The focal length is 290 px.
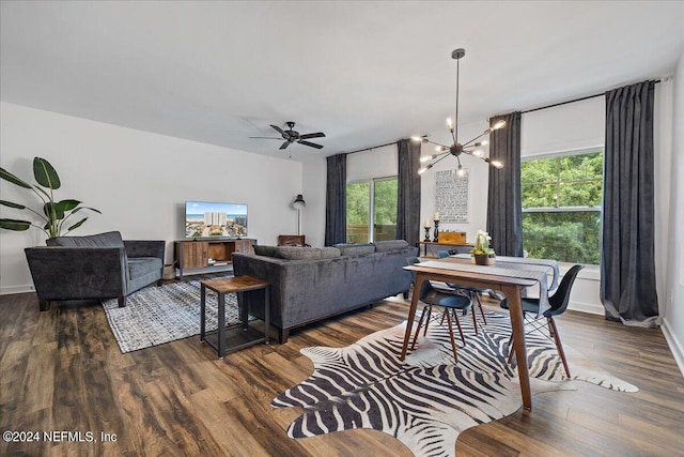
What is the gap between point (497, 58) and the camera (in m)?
2.76

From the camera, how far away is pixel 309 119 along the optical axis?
4.46m

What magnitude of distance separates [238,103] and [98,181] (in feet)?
9.51

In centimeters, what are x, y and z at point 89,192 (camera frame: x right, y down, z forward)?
(-408, -59, 466)

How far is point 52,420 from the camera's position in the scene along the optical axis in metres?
1.58

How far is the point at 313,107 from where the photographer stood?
4020 millimetres

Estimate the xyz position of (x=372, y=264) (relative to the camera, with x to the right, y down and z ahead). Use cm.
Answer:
(36, 43, 342)

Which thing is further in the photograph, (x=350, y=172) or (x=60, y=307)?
(x=350, y=172)

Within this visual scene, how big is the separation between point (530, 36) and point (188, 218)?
560 centimetres

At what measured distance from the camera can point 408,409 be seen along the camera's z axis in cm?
174

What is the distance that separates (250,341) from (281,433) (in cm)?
120

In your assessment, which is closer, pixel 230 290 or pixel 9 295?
pixel 230 290

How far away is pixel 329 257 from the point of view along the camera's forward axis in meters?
2.98

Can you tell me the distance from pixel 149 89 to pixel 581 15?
4.36 metres

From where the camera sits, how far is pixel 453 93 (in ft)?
11.6

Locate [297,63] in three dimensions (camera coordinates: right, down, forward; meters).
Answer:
(-0.45, -1.66, 2.90)

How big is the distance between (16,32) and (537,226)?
19.8 ft

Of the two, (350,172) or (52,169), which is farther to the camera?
(350,172)

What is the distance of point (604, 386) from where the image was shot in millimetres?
1982

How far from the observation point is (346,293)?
3.18 meters

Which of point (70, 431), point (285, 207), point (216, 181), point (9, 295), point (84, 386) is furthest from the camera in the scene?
point (285, 207)

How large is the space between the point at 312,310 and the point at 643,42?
385 centimetres

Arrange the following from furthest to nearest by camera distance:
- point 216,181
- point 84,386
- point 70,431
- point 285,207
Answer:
point 285,207 → point 216,181 → point 84,386 → point 70,431
